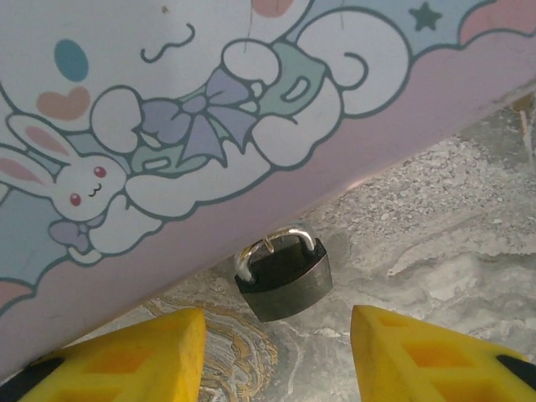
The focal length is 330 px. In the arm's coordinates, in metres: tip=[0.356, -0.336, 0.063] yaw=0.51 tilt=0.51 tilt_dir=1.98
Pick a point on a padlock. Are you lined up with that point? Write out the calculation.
Padlock: pixel (283, 278)
Going straight down, the gripper lands at: (274, 309)
Gap right in the image: about 0.003 m
Gap up in the image: about 0.011 m
Image right, in the arm's axes = (cos(yaw), sin(yaw)) = (cos(0.51), sin(0.51)) = (0.873, 0.488)
Image up, in the arm's axes = (-sin(yaw), cos(yaw)) = (-0.488, 0.873)
Move = gap right * image right + gap up * image up = 0.003 * (0.873, 0.488) + 0.011 * (-0.488, 0.873) = (-0.003, 0.011) m
Target = tip + move = (0.356, -0.336) + (-0.003, 0.011) = (0.353, -0.325) m
Length of the move = sqrt((-0.003)^2 + 0.011^2) = 0.011 m
Lined up (within 0.02 m)? 0.011 < 0.02, so yes
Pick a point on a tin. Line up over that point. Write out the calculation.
Tin: pixel (168, 101)
Going straight down, the gripper lands at: (274, 309)
Gap right in the image: about -0.019 m
Gap up in the image: about 0.048 m
Image right, in the arm's axes = (cos(yaw), sin(yaw)) = (cos(0.51), sin(0.51)) = (0.873, 0.488)
Image up, in the arm's axes = (-sin(yaw), cos(yaw)) = (-0.488, 0.873)
Move = gap right * image right + gap up * image up = -0.019 * (0.873, 0.488) + 0.048 * (-0.488, 0.873) = (-0.040, 0.033) m
Target = tip + move = (0.356, -0.336) + (-0.040, 0.033) = (0.316, -0.303) m
Length of the move = sqrt((-0.040)^2 + 0.033^2) = 0.052 m
Lined up before the move (within 0.02 m)? 0.052 >= 0.02, so no
